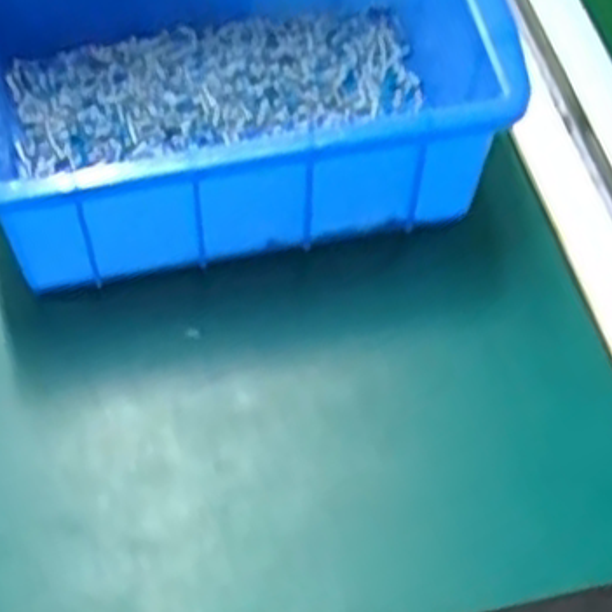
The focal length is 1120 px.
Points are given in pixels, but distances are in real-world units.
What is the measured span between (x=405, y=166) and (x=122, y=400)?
0.099m

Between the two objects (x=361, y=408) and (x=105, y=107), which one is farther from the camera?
(x=105, y=107)

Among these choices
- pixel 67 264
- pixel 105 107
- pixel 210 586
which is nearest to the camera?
pixel 210 586

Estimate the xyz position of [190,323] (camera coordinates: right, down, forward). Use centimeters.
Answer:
(-3.3, 0.5, 31.9)

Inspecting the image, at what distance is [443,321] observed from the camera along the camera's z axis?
0.325 m

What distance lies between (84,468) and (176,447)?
2.5 cm

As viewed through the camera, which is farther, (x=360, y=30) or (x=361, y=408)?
(x=360, y=30)

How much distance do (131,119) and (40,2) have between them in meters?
0.043

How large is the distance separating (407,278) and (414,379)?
0.033 meters

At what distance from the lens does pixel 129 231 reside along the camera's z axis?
298mm

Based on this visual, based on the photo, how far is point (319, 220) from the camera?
1.047 ft

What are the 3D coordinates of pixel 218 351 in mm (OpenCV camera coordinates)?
(-25, 13, 317)

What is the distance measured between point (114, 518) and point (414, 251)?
0.392ft

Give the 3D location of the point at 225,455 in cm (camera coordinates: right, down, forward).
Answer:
(-2.2, 4.1, 29.9)

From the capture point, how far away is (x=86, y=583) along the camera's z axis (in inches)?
10.81

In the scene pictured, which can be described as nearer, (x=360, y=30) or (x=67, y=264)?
(x=67, y=264)

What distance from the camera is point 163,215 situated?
0.966 feet

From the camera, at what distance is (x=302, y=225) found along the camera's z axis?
1.048 feet

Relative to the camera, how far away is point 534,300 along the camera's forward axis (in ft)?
1.072

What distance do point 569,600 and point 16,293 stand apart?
17.5cm

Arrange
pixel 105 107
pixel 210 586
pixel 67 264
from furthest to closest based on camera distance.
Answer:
1. pixel 105 107
2. pixel 67 264
3. pixel 210 586

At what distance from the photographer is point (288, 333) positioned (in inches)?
12.63

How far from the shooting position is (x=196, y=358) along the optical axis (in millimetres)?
315
